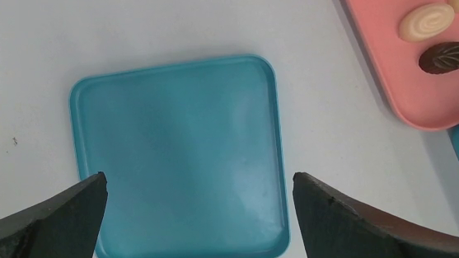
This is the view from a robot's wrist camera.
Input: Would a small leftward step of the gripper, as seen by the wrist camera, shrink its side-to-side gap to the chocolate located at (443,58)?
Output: no
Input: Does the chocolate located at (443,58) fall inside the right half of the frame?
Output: yes
